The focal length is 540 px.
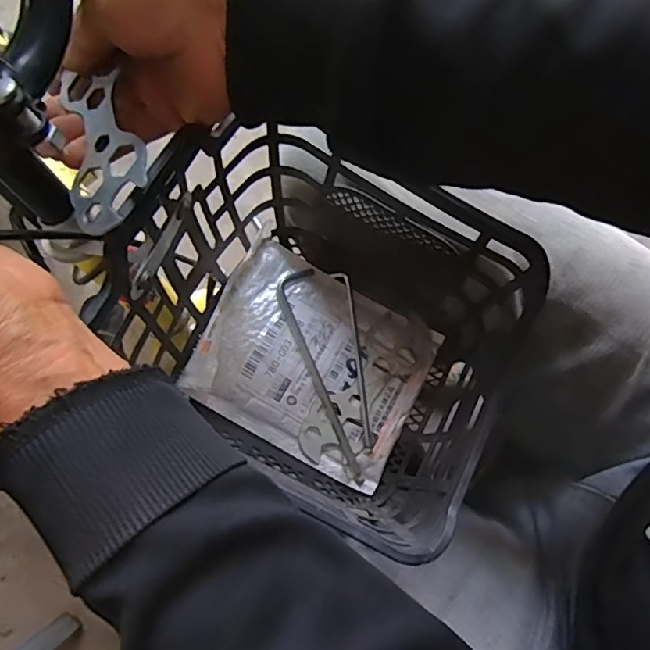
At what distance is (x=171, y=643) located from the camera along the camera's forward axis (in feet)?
0.581

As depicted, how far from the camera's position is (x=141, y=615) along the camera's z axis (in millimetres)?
178

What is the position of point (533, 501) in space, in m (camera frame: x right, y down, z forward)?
(0.150, 0.127, 0.391)

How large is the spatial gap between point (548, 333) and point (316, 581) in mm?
222

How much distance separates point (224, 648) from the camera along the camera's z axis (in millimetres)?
172

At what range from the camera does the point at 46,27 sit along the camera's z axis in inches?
9.16

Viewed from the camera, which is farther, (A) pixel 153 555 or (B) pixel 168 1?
(B) pixel 168 1

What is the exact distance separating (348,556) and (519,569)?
18.9 centimetres

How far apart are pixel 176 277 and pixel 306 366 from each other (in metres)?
0.108

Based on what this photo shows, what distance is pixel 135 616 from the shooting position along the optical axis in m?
0.178

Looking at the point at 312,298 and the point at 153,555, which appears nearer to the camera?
the point at 153,555

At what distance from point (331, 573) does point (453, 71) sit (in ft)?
0.650

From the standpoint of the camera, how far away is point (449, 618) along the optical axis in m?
0.309

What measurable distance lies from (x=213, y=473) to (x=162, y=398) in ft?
0.124

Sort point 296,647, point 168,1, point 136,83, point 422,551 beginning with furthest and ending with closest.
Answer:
1. point 136,83
2. point 422,551
3. point 168,1
4. point 296,647

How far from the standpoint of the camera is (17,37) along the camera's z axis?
225mm

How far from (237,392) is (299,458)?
6.1 cm

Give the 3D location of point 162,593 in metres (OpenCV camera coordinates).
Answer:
(-0.053, 0.088, 0.179)

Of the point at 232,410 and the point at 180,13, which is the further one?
the point at 232,410

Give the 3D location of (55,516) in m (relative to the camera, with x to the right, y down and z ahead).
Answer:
(-0.092, 0.065, 0.185)

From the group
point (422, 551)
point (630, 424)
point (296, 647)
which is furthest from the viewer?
point (630, 424)

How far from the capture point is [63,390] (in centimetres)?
19.1

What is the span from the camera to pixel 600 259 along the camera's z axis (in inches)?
13.24
